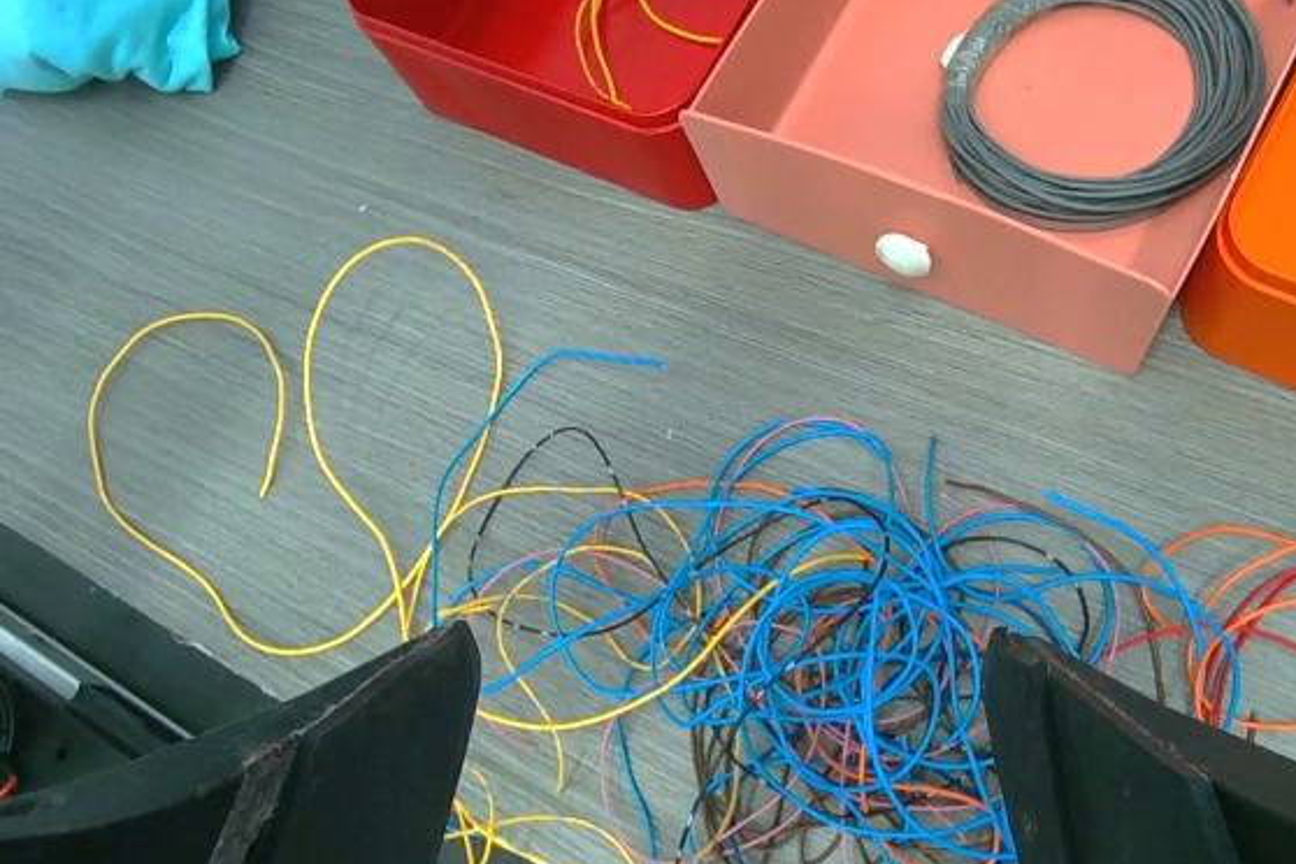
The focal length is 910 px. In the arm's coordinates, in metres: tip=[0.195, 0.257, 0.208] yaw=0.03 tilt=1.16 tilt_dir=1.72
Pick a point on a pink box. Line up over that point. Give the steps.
Pink box: at (793, 80)
Going straight down, the gripper lands at: (863, 730)
Offset right in the picture ~ -0.023 m
Offset up in the picture ~ 0.271 m
Picture right, in the arm's axes = (cos(yaw), sin(yaw)) = (cos(0.03), sin(0.03)) = (1.000, 0.030)
Picture up, in the arm's axes = (-sin(yaw), cos(yaw)) = (-0.030, 1.000)
Move = offset right * picture right + offset up * picture up = -0.023 * (1.000, 0.030) + 0.271 * (-0.030, 1.000) = (-0.031, 0.270) m
Goal = tip + move = (0.195, 0.257) + (-0.031, 0.270) = (0.164, 0.527) m
Length of the move = sqrt((-0.031)**2 + 0.270**2) = 0.272 m
Lined up before moving (within 0.02 m)? 0.272 >= 0.02, so no
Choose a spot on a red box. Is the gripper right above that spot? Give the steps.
Red box: at (523, 45)
Going straight down, the gripper lands at: (863, 730)
Offset right in the picture ~ -0.155 m
Offset up in the picture ~ 0.325 m
Picture right, in the arm's axes = (cos(yaw), sin(yaw)) = (cos(0.03), sin(0.03)) = (1.000, 0.030)
Picture up, in the arm's axes = (-sin(yaw), cos(yaw)) = (-0.030, 1.000)
Move = offset right * picture right + offset up * picture up = -0.155 * (1.000, 0.030) + 0.325 * (-0.030, 1.000) = (-0.165, 0.320) m
Goal = tip + move = (0.195, 0.257) + (-0.165, 0.320) = (0.030, 0.577) m
Length of the move = sqrt((-0.165)**2 + 0.320**2) = 0.360 m
Lined up (within 0.02 m)? 0.360 >= 0.02, so no
